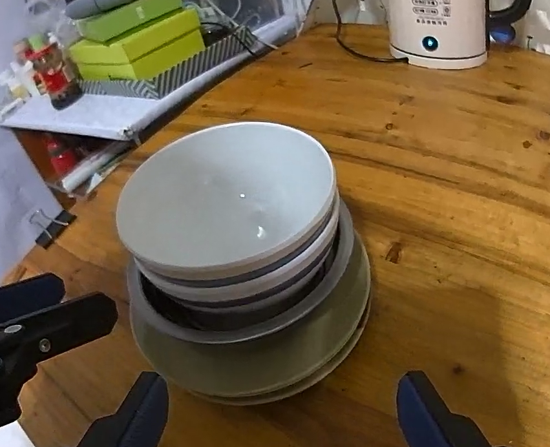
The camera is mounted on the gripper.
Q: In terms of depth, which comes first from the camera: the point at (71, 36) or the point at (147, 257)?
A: the point at (147, 257)
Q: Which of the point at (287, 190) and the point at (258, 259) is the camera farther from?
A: the point at (287, 190)
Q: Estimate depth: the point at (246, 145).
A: roughly 22.5 centimetres
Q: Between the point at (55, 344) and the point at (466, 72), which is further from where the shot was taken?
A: the point at (466, 72)
